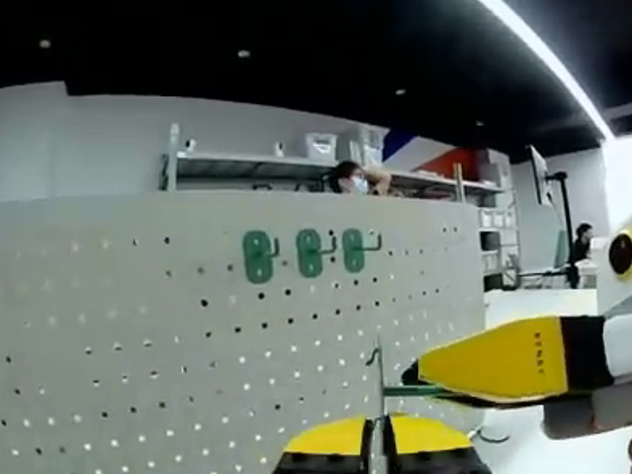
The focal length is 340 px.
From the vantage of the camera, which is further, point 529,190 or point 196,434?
point 529,190

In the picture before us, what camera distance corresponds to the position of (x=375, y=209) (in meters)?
0.364

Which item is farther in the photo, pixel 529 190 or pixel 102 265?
pixel 529 190

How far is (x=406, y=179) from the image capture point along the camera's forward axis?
3140 mm

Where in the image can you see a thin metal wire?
(381,376)

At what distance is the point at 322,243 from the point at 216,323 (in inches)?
4.92

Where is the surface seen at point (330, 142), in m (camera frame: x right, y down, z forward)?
(0.107, -0.803, 2.809)

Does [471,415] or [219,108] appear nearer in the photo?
[471,415]

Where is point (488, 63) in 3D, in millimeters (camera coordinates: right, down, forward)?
(1611, -1762, 2729)

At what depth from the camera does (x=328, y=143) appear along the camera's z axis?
280.2 cm

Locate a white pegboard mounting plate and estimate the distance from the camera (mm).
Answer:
[142,394], 224 mm

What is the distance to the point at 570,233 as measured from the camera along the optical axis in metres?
1.769

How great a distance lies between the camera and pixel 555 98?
10.662 feet

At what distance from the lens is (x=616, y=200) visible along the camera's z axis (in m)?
3.791

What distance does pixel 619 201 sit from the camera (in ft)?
12.283

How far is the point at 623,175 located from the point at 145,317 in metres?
6.135

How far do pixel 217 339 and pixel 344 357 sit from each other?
0.132 metres

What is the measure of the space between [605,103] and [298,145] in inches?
163.28

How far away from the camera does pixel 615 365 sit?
71mm
